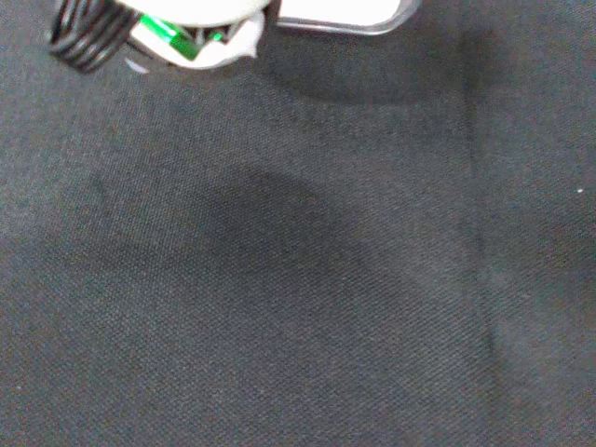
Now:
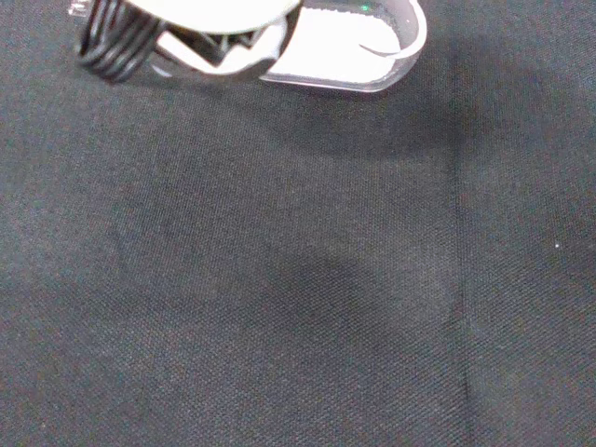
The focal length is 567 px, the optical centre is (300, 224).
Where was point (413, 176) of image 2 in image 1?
[423, 121]
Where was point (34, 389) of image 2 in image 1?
[8, 348]
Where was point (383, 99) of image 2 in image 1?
[388, 41]
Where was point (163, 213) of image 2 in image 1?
[151, 160]
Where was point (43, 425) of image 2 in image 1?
[18, 387]
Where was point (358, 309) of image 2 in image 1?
[369, 258]
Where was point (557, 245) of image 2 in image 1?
[580, 190]
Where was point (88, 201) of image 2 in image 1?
[68, 148]
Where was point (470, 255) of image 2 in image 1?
[488, 201]
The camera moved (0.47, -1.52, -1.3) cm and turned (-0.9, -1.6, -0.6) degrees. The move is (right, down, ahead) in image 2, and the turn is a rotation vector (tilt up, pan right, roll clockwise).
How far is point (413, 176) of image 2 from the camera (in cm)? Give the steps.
Match in image 1: (423, 121)
Lens distortion: small
Corrected for the turn = (423, 121) rotated by (0.9, 1.6, 0.6) degrees = (441, 112)
Parallax in y = 112 − 176 = -64 px
Pixels from centre = 112 − 224 = -112 px
Depth = (focal length × move down − pixels from centre × move ahead) / parallax = (567 × (-1.52) − (-112) × (-1.3)) / (-64) = (-861.84 − 145.6) / (-64) = -1007.44 / (-64) = 15.7 cm
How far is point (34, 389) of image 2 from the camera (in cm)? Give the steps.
Match in image 1: (8, 348)
Lens distortion: small
Corrected for the turn = (8, 348) rotated by (0.9, 1.6, 0.6) degrees = (27, 334)
Parallax in y = 334 − 389 = -55 px
Pixels from centre = 334 − 224 = 110 px
Depth = (focal length × move down − pixels from centre × move ahead) / parallax = (567 × (-1.52) − 110 × (-1.3)) / (-55) = (-861.84 − (-143)) / (-55) = -718.84 / (-55) = 13.1 cm
